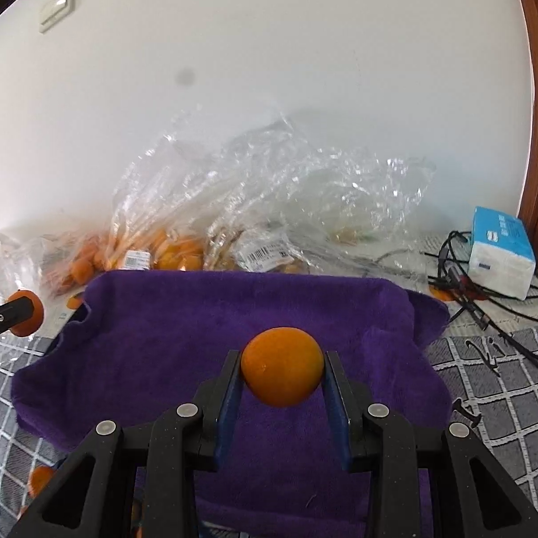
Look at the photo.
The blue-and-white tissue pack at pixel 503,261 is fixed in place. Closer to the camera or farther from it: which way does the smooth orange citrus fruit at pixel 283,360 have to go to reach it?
farther

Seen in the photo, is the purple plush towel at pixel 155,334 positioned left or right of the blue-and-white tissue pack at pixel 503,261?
left

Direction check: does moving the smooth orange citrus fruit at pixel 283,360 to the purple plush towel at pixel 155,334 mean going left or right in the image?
left

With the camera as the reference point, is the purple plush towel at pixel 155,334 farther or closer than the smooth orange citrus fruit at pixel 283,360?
farther

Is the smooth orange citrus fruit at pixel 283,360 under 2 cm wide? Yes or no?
No

